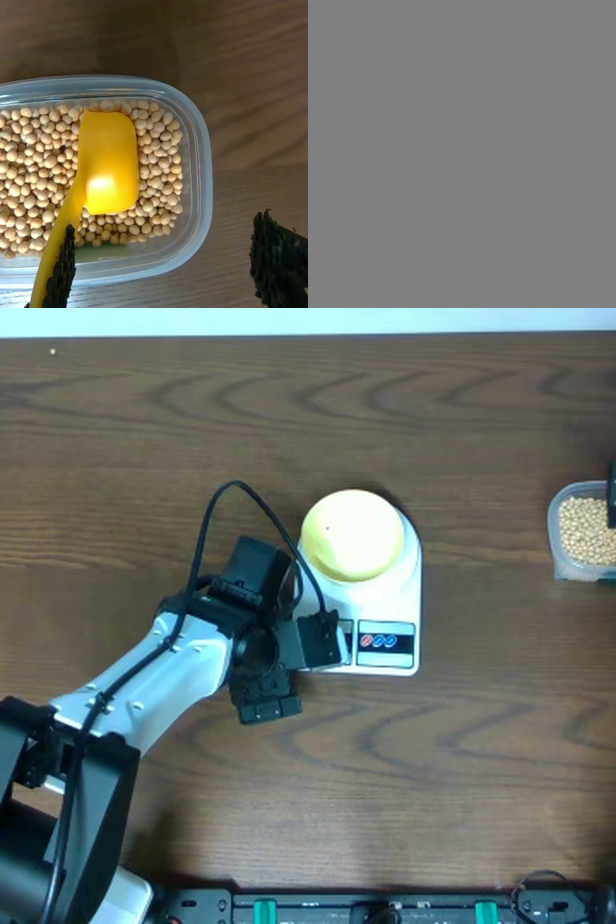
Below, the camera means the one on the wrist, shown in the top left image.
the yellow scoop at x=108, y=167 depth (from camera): 5.9 inches
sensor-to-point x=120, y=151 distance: 6.1 inches
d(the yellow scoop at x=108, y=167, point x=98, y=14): 5.2 inches
